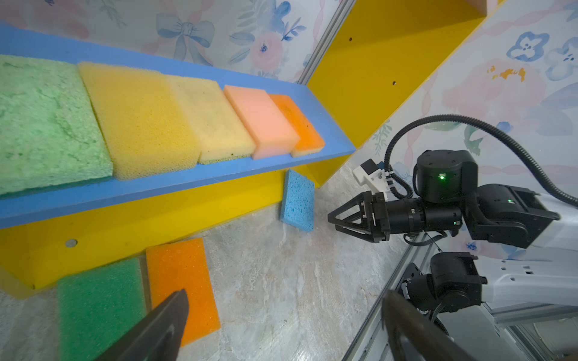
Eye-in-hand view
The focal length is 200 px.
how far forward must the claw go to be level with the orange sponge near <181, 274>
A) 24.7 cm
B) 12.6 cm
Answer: B
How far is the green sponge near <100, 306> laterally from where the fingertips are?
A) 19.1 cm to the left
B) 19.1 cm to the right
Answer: A
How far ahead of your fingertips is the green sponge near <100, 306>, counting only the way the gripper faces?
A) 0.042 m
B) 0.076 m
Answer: B
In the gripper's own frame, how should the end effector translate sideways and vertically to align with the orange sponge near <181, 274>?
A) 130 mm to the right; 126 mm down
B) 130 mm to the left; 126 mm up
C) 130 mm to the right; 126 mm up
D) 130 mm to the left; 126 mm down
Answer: D
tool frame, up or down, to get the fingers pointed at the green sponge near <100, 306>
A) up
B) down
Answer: B
